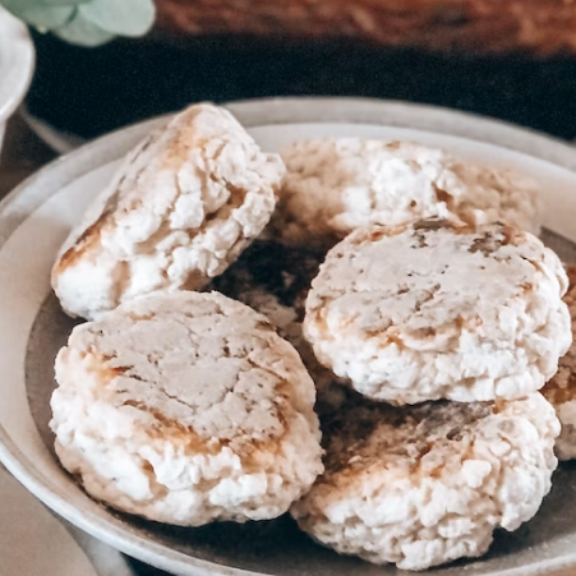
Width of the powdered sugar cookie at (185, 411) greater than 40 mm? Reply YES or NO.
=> YES
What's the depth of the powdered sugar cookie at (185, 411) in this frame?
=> 423 mm
